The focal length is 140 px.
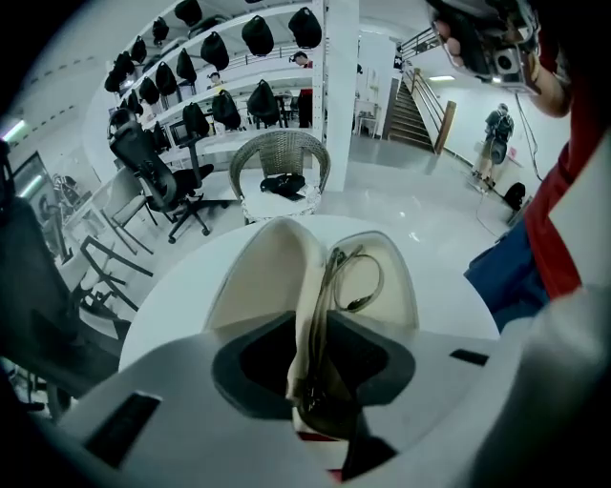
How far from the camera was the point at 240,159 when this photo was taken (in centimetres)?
71.4

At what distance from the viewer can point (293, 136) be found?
75.0cm

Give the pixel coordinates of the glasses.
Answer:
[323,387]

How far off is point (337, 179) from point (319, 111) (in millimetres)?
779

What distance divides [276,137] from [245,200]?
44.6 cm

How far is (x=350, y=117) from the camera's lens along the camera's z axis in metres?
0.972

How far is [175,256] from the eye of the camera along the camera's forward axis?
968 millimetres

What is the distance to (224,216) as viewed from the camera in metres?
1.227

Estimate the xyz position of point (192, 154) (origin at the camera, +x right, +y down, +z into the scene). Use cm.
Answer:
(-85.6, -63.9, 79.4)

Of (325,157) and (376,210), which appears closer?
(325,157)

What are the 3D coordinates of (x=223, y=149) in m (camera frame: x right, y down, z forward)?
(-0.623, -0.680, 0.862)

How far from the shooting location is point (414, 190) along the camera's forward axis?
1481mm

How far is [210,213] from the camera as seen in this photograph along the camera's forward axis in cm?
126.9

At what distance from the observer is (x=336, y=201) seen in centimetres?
134.3

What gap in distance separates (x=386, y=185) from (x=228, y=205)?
1749 mm

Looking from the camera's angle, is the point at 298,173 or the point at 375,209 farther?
the point at 375,209

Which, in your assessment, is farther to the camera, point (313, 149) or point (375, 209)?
point (375, 209)

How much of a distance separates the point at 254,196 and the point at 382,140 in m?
3.263
